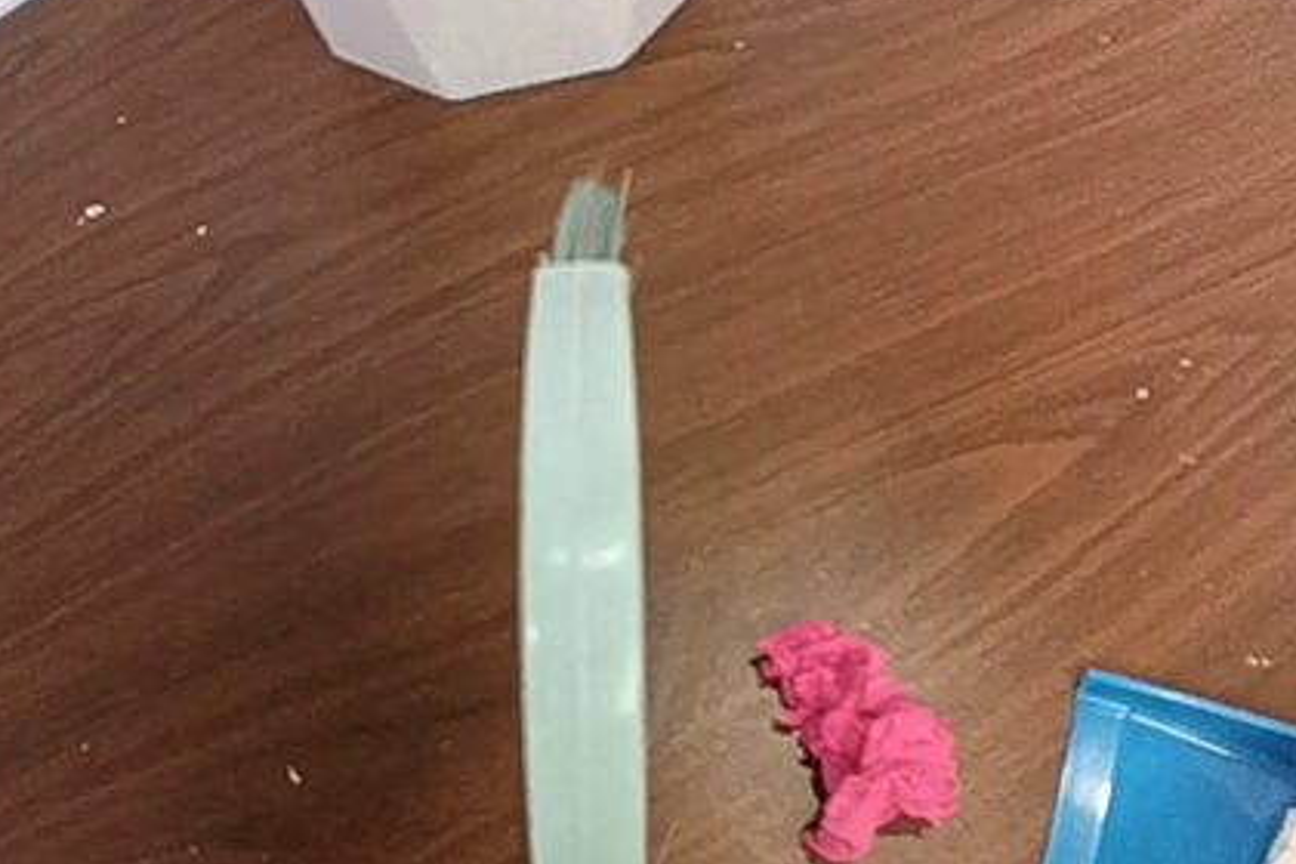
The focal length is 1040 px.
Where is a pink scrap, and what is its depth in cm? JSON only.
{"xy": [884, 751], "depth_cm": 24.1}
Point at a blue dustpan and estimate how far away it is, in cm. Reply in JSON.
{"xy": [1180, 791], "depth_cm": 25.3}
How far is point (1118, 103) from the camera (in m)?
0.330
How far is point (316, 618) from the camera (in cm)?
29.6
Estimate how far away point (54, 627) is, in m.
0.304
